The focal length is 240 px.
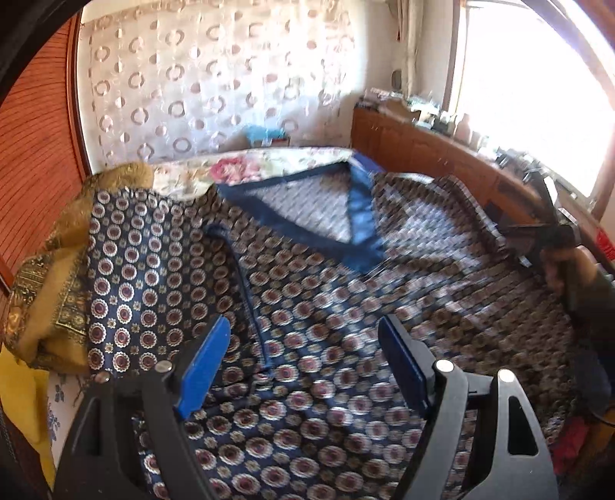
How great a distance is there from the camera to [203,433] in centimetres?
11.7

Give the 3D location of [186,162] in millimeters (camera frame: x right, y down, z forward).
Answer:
(-673, -532, 1143)

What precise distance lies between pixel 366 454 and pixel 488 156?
1630mm

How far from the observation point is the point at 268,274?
0.231m

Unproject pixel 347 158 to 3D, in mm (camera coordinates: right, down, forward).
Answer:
(258, -603, 1358)

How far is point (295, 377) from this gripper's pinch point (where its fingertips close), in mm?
62

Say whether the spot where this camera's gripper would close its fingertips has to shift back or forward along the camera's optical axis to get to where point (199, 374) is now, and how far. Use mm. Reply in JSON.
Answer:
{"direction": "back", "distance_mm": 59}

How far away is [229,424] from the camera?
4.95 inches

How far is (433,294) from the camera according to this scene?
224 millimetres

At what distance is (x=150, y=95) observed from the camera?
1.227 meters

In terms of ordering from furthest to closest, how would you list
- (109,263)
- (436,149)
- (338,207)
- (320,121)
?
(320,121) → (436,149) → (338,207) → (109,263)

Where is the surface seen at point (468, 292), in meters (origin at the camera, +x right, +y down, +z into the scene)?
(0.191, 0.043, 0.227)

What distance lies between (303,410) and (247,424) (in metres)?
0.040

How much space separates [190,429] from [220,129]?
6.765 feet

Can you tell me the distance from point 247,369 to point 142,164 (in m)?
0.331

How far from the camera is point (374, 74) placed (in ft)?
5.827

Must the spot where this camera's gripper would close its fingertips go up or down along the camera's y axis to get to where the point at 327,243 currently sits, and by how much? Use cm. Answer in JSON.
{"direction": "up", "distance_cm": 4.9}

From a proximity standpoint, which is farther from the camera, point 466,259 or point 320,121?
point 320,121

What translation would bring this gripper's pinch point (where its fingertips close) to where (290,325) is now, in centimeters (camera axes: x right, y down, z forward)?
(-1.2, 2.4, 6.2)

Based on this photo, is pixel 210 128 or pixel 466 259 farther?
pixel 210 128

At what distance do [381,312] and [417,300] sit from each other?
0.151ft

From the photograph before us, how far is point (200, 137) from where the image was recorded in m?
1.660

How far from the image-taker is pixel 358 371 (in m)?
0.165

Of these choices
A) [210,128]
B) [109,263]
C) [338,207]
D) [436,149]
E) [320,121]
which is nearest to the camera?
[109,263]

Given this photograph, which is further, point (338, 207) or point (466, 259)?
point (338, 207)

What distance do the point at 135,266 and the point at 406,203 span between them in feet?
1.245

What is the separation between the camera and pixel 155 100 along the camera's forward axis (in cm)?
127.5
